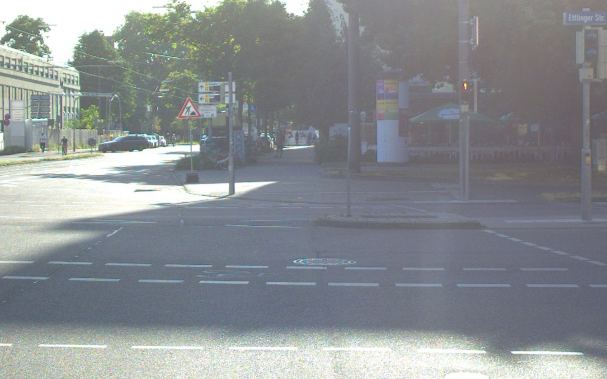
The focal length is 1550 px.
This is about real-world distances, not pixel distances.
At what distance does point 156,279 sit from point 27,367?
6.40 meters

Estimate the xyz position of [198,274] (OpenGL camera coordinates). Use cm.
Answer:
(-117, -95, -1743)

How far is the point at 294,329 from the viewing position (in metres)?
12.7

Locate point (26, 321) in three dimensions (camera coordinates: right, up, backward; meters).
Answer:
(-2.31, -1.10, -13.02)

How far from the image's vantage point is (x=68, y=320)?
43.1 feet

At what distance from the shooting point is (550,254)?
65.7ft

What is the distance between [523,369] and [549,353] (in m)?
0.88

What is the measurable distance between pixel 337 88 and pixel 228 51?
7.60 metres

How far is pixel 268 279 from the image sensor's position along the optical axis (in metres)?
16.9

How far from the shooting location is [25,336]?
12.1 m

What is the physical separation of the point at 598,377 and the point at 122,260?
31.4 feet

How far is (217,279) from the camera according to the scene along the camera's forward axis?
1685 centimetres

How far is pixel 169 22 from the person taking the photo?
78599 millimetres

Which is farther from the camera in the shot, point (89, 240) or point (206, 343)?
point (89, 240)

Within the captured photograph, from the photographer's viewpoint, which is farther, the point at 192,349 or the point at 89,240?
the point at 89,240

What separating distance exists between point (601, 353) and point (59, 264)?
8.36 m

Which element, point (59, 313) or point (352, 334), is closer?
point (352, 334)

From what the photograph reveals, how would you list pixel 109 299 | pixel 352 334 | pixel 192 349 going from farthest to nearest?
pixel 109 299 > pixel 352 334 > pixel 192 349

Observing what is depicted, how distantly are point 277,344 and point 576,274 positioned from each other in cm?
666

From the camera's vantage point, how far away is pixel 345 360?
36.4 feet

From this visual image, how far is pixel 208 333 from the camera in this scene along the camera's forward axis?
12506 millimetres

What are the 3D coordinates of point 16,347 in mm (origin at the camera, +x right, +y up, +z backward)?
(-2101, -1145, -11409)

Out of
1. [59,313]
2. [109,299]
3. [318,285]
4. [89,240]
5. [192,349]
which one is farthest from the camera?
[89,240]
